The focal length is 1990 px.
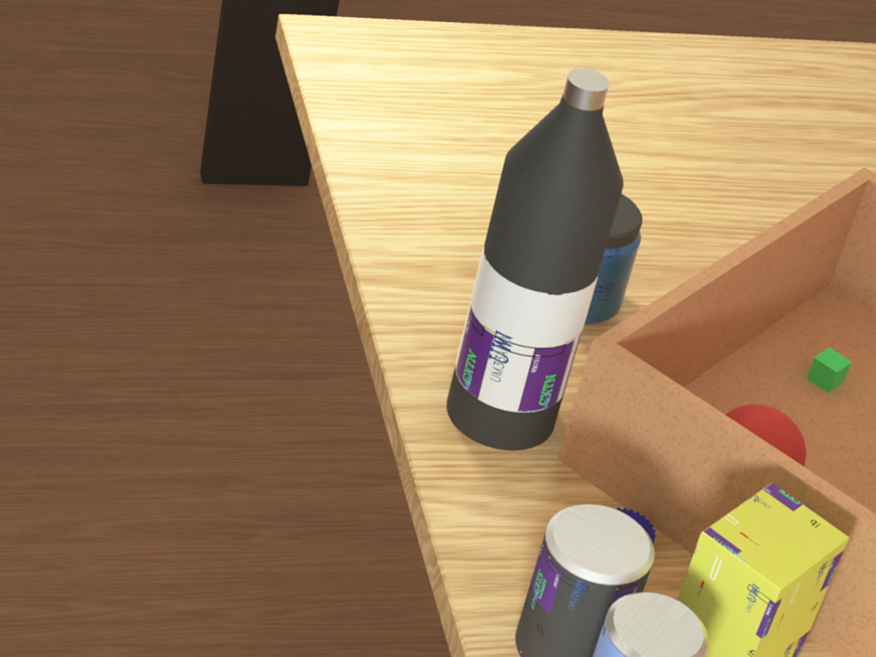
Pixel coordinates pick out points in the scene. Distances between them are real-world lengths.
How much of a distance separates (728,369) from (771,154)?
14.43 inches

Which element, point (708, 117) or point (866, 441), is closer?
point (866, 441)

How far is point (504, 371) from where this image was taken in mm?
1497

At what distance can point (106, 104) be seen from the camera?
3.541 meters

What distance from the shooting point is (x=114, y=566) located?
8.776ft

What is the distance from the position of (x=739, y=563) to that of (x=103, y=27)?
2.678 m

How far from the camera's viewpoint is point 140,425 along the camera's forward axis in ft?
9.520

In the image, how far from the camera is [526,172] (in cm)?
140.8

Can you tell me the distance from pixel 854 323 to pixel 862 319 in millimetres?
11

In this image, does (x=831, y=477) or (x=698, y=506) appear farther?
(x=831, y=477)

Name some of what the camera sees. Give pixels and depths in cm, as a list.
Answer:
- can (581, 579): 129.7 cm
- bottle (537, 272): 143.8 cm

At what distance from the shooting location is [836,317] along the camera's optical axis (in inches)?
69.20

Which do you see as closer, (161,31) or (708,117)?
(708,117)

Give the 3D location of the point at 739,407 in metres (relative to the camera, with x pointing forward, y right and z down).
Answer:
(1.516, 0.230, 0.060)

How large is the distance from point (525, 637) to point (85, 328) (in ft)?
5.923

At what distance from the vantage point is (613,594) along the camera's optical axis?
1.302 meters

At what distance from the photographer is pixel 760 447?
1410mm

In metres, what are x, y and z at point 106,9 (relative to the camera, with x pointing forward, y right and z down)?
(3.795, -0.631, -0.607)
